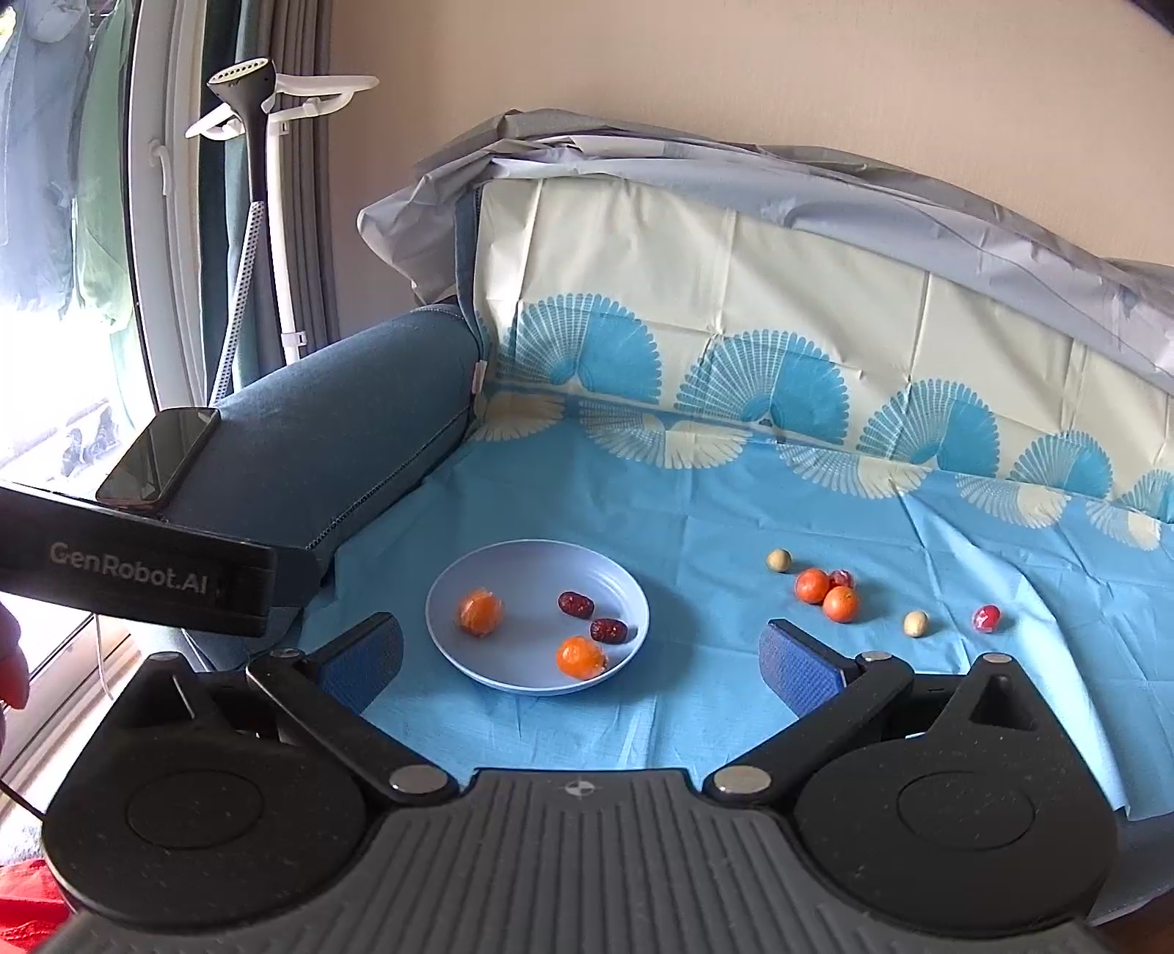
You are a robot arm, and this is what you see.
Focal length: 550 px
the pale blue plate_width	20 centimetres
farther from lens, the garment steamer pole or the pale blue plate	the garment steamer pole
